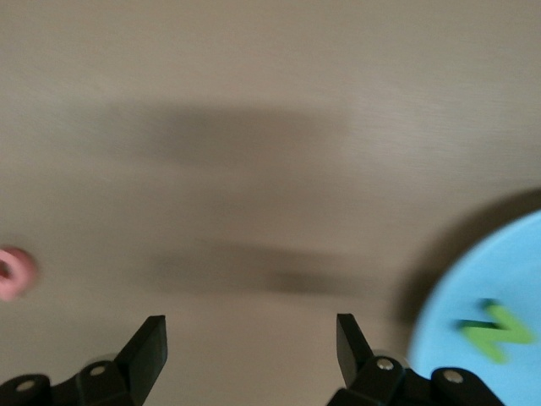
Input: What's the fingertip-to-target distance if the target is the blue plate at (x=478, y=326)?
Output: 14 cm.
